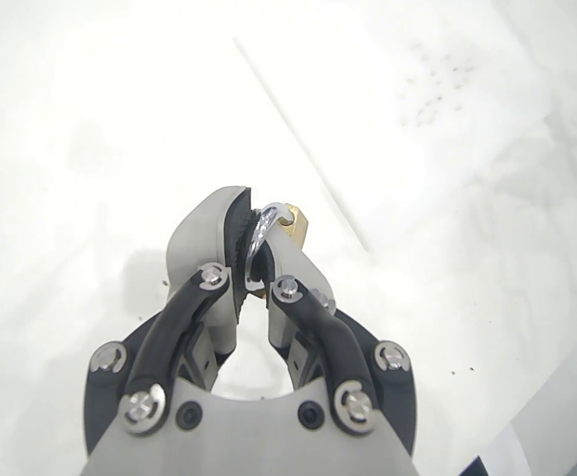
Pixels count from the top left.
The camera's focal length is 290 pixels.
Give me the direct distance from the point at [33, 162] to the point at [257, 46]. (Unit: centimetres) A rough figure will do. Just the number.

18

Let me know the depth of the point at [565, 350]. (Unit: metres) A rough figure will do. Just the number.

0.31

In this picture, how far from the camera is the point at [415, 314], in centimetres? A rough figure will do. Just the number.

24

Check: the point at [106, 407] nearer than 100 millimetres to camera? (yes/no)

Yes

